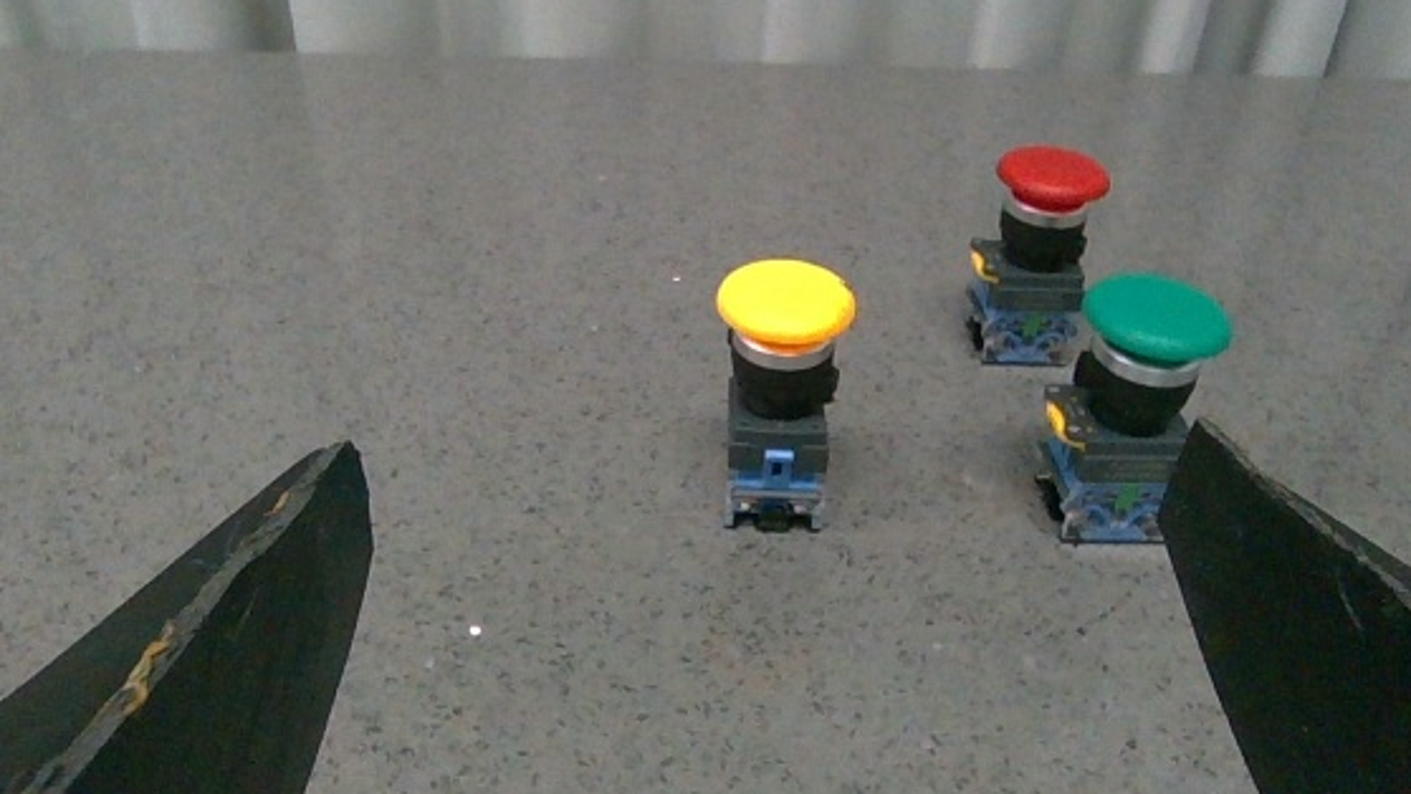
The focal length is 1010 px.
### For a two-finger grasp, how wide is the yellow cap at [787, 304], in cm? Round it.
4 cm

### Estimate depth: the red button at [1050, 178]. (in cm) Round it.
35 cm

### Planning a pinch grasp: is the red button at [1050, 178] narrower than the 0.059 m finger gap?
yep

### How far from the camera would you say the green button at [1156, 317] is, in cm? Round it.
27 cm

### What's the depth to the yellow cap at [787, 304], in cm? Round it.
28 cm

